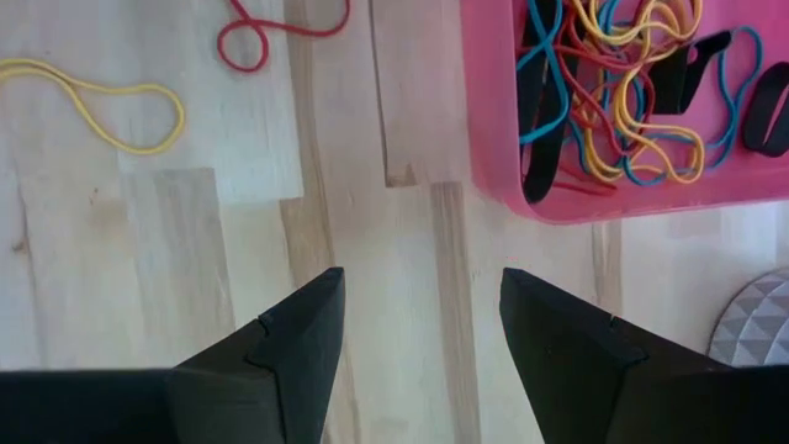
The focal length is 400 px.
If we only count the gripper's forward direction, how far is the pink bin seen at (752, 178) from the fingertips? 160 millimeters
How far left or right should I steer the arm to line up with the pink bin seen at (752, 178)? right by 227 millimeters
